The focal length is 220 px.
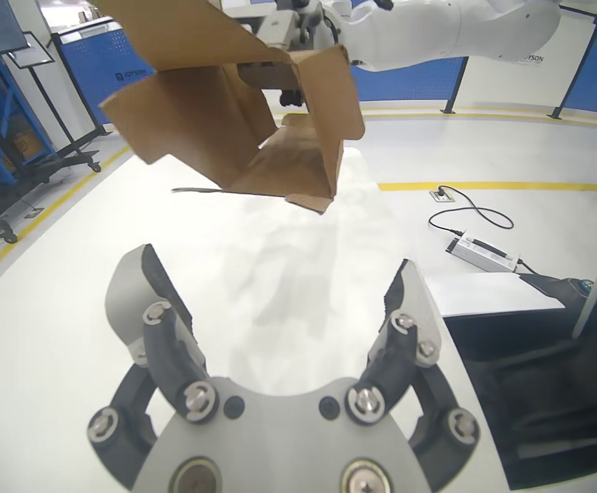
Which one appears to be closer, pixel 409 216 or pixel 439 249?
pixel 439 249

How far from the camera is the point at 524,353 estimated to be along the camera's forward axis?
474 millimetres

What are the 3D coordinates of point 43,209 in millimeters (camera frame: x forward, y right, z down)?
(1607, -1890, -322)

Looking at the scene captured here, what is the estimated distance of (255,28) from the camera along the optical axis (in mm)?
239

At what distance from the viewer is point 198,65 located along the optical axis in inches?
4.35

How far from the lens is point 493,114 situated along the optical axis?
97.73 inches

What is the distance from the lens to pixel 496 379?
0.459 m

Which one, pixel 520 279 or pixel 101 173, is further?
pixel 101 173

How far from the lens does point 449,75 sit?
2372mm

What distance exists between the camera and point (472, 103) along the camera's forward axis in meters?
2.624

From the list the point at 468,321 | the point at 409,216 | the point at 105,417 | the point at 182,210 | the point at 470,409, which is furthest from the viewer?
the point at 409,216

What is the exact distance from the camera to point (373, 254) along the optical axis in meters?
0.309

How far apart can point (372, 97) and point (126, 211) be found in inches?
123.51

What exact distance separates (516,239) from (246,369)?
1.545 meters

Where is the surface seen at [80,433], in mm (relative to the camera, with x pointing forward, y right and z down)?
(168, -173, 155)

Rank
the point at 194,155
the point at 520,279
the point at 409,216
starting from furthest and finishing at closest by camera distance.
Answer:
the point at 409,216, the point at 520,279, the point at 194,155

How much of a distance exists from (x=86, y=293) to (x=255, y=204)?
0.896 feet

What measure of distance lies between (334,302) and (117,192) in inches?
18.99

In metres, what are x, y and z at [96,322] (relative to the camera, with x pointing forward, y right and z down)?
(0.243, -0.214, 0.082)

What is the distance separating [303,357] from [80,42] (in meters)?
3.789

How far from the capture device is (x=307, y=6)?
16.7 cm

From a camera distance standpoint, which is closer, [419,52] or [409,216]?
[419,52]

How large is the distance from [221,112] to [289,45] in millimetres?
67
